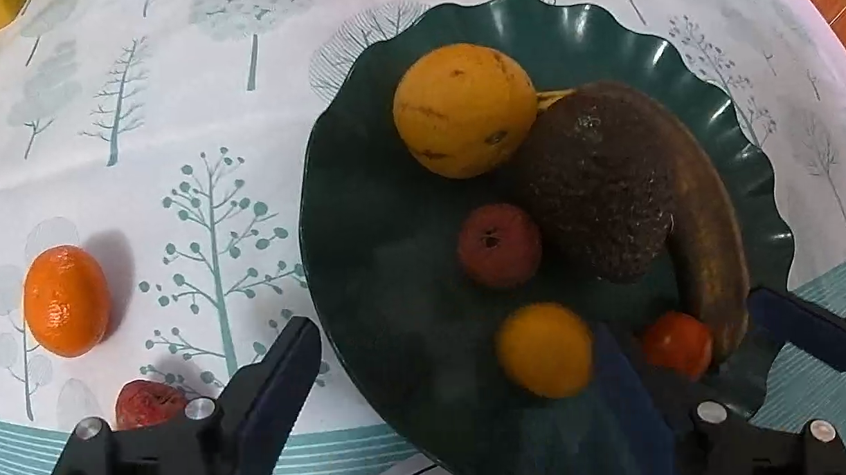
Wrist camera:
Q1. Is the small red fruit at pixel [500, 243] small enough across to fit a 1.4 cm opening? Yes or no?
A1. no

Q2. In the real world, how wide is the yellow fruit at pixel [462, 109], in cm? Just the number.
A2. 5.2

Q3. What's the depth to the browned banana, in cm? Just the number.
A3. 15.9

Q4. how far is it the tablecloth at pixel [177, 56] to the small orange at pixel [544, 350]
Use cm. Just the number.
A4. 23.8

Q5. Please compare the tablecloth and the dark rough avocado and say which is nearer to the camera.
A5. dark rough avocado

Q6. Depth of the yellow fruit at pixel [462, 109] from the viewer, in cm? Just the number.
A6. 14.4

